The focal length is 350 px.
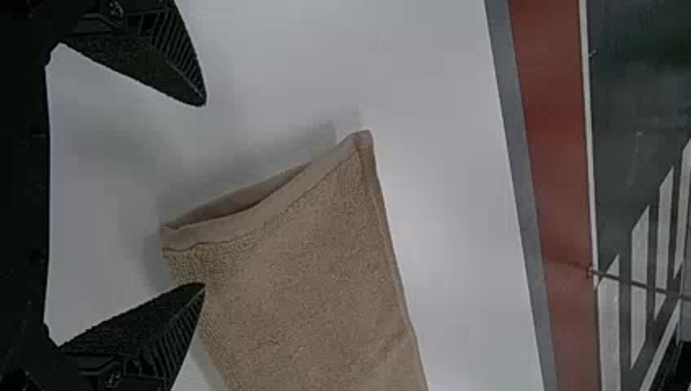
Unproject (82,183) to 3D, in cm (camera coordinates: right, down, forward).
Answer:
(-13.8, -0.6, 18.3)

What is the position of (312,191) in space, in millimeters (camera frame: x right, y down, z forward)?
(-25, -2, 259)

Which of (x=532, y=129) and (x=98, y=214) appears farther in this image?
(x=532, y=129)

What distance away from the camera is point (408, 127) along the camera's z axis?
0.322 meters

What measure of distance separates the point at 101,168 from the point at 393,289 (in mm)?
253

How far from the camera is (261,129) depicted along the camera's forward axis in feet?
0.782

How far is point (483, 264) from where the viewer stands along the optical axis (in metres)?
0.434

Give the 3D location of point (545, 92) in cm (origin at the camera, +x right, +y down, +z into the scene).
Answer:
(121.8, -62.4, 213.9)

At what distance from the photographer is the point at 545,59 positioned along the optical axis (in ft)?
6.847

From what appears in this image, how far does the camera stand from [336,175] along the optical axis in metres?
0.271

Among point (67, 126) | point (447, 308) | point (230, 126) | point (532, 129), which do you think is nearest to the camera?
point (67, 126)

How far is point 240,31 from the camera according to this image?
221 millimetres

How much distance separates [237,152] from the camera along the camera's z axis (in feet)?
0.757

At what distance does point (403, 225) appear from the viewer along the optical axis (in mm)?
337

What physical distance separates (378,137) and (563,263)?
2821 millimetres

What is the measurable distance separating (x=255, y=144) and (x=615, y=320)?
14.606ft

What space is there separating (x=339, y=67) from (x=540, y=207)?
2368mm

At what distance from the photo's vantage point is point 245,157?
0.235 metres

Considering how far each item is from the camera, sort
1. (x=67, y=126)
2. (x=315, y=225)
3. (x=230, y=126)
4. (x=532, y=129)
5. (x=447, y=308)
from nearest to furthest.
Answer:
(x=67, y=126) < (x=230, y=126) < (x=315, y=225) < (x=447, y=308) < (x=532, y=129)

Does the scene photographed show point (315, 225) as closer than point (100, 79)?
No

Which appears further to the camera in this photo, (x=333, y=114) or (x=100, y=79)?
(x=333, y=114)

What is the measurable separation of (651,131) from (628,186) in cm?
71.3

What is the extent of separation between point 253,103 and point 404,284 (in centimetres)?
22.5
